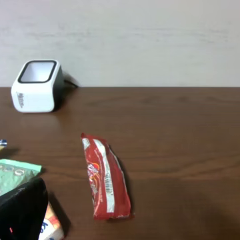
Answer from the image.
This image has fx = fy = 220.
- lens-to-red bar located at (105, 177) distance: 28.6 cm
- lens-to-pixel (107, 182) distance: 27.8 cm
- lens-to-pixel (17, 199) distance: 8.4 cm
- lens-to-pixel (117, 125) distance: 43.4 cm
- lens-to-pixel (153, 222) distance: 25.0 cm
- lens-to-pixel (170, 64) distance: 55.0 cm
